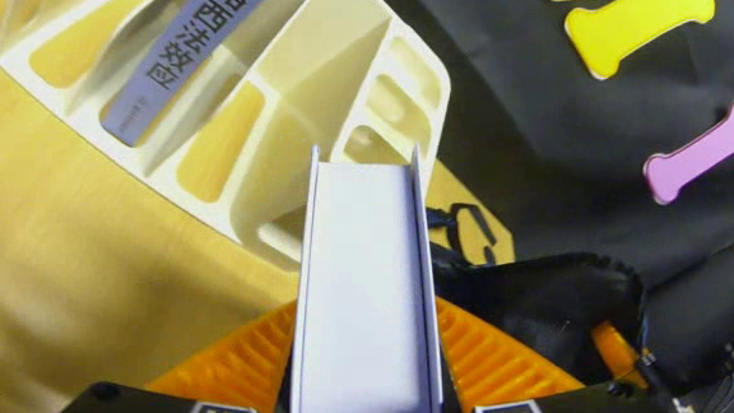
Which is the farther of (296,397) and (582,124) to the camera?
(582,124)

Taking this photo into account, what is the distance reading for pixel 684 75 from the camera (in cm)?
52.9

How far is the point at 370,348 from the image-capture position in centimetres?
10.9

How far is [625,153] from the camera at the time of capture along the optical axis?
0.678 metres

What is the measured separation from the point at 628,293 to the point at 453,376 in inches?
15.43

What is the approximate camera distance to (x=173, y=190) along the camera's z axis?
321mm

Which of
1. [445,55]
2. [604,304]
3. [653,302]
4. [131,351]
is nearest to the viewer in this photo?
[131,351]

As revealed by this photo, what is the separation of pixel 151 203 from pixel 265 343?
0.240m

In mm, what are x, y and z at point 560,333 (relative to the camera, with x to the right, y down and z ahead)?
(226, 183, 424)

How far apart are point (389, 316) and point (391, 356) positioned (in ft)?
0.045

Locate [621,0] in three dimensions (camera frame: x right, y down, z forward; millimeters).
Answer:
(411, -347, 464)

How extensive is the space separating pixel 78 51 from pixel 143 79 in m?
0.125

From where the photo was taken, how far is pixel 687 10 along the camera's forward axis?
0.438 meters

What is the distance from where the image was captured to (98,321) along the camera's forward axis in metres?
0.228

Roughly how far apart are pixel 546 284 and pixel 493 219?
0.422m

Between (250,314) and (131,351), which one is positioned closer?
(131,351)

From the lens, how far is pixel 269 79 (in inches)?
17.12

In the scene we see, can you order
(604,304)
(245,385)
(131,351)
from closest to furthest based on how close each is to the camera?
(245,385), (131,351), (604,304)

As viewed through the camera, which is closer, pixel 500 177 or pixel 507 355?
pixel 507 355

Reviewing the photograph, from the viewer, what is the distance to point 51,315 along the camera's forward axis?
0.660ft

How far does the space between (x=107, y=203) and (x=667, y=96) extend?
0.842 meters

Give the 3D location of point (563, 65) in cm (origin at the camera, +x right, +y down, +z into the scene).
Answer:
(33.3, -25.4, 57.6)

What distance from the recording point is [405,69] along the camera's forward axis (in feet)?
1.268
